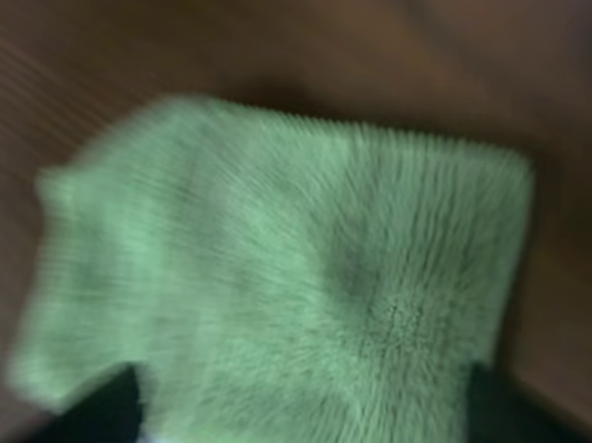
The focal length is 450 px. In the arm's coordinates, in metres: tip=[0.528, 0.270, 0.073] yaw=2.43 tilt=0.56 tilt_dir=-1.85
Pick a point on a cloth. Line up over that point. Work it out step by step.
Cloth: at (281, 251)
Spot straight below the gripper: (336, 353)
Error right in the image ≈ -0.018 m
Error up in the image ≈ 0.032 m
Image right, in the arm's axes = (cos(yaw), sin(yaw)) = (cos(2.43), sin(2.43)) = (-0.757, 0.653)
Image up, in the arm's axes = (-sin(yaw), cos(yaw)) = (-0.653, -0.757)
Move = error right × image right + error up × image up = -0.018 × (-0.757, 0.653) + 0.032 × (-0.653, -0.757) = (-0.007, -0.036) m
Target = tip + move = (0.528, 0.270) + (-0.007, -0.036) = (0.521, 0.234) m
Distance to move = √((-0.007)² + (-0.036)²) = 0.037 m
Lined up before moving (within 0.02 m)? 0.037 ≥ 0.02, so no
